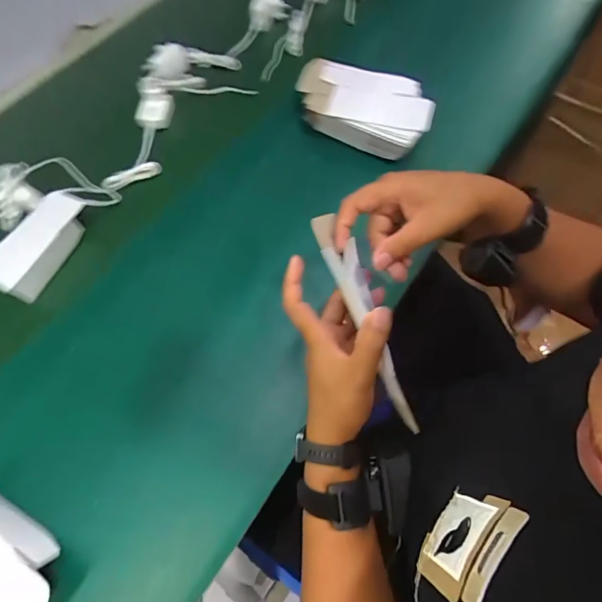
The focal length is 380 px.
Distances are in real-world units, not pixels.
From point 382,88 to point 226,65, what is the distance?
0.999ft

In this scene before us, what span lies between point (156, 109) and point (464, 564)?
0.69 m

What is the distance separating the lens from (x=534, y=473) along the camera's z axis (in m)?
0.37

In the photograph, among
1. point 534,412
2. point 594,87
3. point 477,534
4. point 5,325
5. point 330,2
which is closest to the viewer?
point 477,534

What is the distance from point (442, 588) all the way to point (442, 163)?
36.34 inches

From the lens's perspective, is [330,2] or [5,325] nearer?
[5,325]

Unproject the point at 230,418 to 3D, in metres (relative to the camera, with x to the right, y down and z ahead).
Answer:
(-0.124, 0.206, 0.664)

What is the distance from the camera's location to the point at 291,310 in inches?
13.28

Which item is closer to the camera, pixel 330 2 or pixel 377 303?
pixel 377 303

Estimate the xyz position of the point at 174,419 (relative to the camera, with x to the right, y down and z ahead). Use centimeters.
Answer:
(-21.8, 20.4, 65.3)

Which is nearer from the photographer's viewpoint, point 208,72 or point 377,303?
point 377,303

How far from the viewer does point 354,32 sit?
742 mm

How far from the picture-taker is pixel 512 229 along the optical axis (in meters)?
0.37

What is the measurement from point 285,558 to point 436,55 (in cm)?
103.9

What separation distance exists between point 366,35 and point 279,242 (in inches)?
17.53

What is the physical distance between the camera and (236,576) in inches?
26.50

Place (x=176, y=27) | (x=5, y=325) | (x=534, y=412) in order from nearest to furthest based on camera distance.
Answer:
(x=534, y=412) < (x=5, y=325) < (x=176, y=27)

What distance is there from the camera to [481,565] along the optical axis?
21.5 centimetres

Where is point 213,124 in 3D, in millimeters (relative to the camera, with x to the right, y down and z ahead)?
(-149, -300, 643)

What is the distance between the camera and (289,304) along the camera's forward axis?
33.7 centimetres

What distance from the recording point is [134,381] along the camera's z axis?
0.64 metres

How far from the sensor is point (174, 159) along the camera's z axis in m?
0.66

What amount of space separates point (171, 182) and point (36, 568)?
0.57 m
